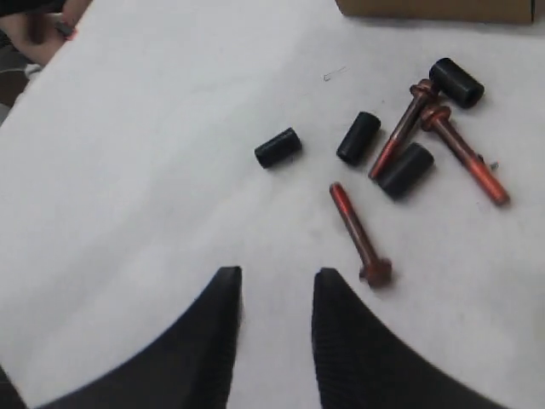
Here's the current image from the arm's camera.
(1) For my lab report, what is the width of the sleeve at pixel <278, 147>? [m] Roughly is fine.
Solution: ~0.02 m
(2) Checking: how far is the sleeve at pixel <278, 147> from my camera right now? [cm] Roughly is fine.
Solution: ~32 cm
